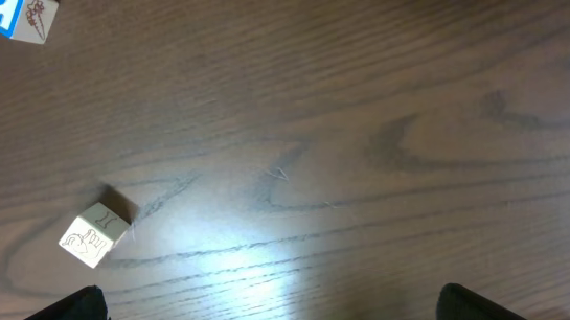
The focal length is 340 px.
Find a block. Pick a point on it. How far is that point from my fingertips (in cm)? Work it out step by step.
Where the fingertips would meet: at (266, 311), depth ≈ 9.5 cm
Block: at (96, 230), depth ≈ 23.5 cm
Forward = object depth - fingertip depth = 23.5 - 9.5 = 14.0 cm
Right of the fingertips ≈ -11.8 cm
Down from the fingertips ≈ -0.4 cm
Distance = sqrt(forward^2 + right^2 + down^2) = sqrt(14.0^2 + (-11.8)^2 + (-0.4)^2) = 18.3 cm
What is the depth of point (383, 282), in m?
0.27
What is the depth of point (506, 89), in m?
0.22
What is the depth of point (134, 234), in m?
0.27
